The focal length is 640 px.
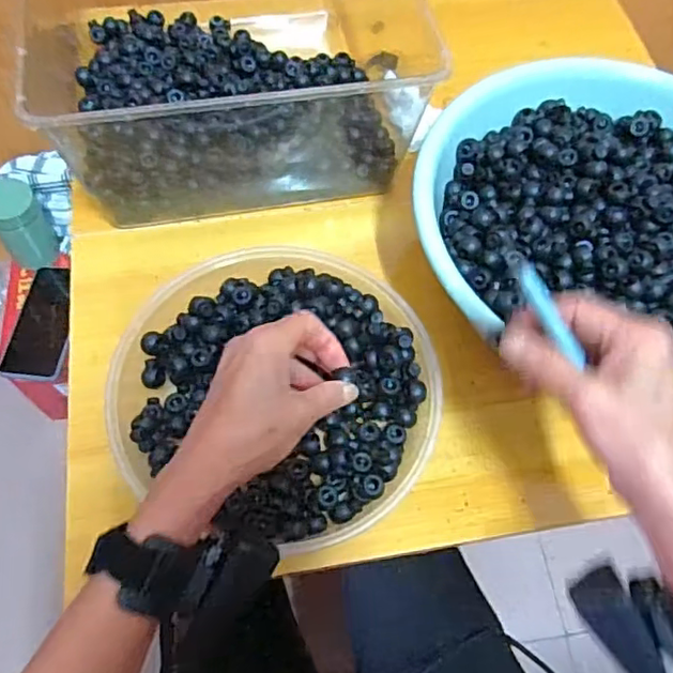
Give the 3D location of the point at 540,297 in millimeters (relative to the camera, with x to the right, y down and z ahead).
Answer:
(108, -20, 337)

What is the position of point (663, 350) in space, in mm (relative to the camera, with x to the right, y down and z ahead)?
(162, 7, 314)

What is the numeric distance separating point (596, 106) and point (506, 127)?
8.1cm

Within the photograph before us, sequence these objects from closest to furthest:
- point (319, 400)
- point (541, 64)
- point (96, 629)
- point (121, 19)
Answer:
point (96, 629) → point (319, 400) → point (541, 64) → point (121, 19)

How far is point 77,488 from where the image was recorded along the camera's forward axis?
1.473 ft

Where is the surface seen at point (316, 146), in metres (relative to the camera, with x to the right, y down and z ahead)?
(-0.018, -0.167, 0.556)

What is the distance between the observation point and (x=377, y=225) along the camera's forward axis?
0.565 metres

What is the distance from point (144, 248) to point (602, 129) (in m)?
0.398

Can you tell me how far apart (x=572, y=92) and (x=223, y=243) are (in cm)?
32.6

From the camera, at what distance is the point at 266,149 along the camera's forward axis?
54.1cm

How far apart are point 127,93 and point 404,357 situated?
0.344 metres

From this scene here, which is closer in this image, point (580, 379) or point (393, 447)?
point (580, 379)

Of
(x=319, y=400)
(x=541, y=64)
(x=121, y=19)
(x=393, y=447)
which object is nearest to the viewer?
(x=319, y=400)

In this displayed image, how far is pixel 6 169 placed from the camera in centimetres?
87.7

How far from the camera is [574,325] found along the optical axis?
0.345m

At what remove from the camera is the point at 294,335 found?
373 millimetres

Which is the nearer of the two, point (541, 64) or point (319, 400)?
point (319, 400)

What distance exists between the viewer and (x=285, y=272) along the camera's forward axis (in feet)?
1.647

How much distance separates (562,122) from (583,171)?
5.9 cm

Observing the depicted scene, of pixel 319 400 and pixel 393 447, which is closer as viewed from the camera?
pixel 319 400

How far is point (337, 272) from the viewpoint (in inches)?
19.64

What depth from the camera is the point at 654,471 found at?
29.5 centimetres

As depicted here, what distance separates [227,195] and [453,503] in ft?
1.012
